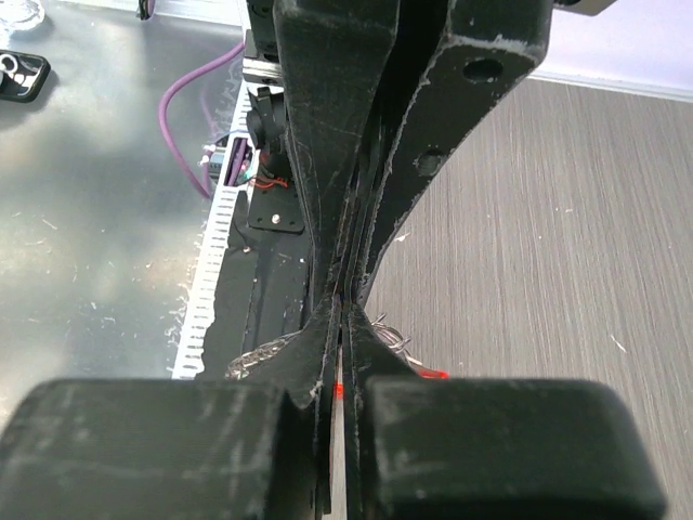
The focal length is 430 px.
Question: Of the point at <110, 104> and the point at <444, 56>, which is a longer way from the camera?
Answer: the point at <110, 104>

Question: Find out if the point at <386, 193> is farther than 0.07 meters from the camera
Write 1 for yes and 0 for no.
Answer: 1

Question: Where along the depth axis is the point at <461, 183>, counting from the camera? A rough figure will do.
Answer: 0.58 meters

